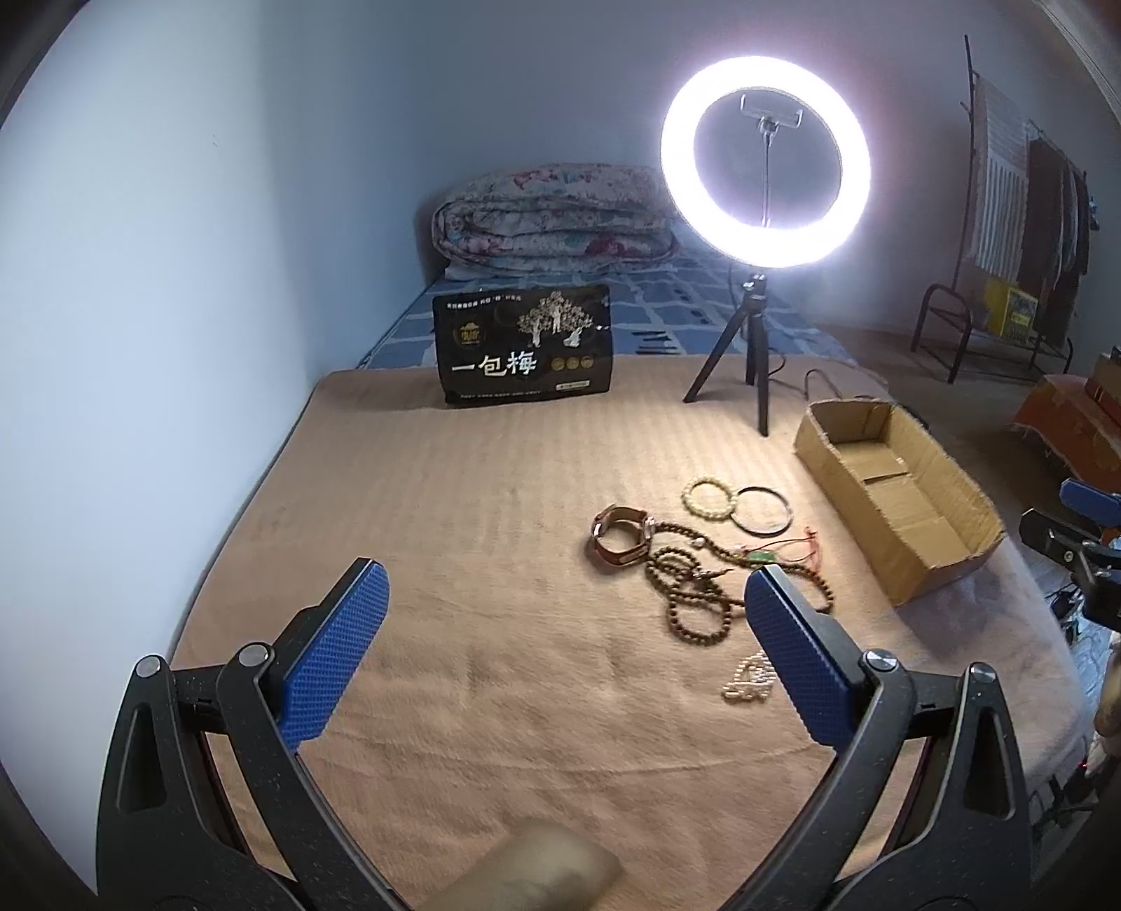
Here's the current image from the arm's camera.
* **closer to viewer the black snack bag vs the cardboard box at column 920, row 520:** the cardboard box
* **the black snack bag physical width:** 15.1 centimeters
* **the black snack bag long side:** 23.4 centimeters
